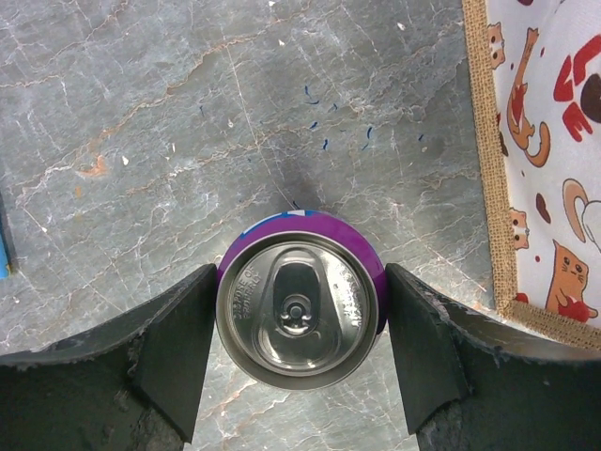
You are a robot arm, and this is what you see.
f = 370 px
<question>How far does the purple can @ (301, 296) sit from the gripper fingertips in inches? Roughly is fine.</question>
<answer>Approximately 1 inch.</answer>
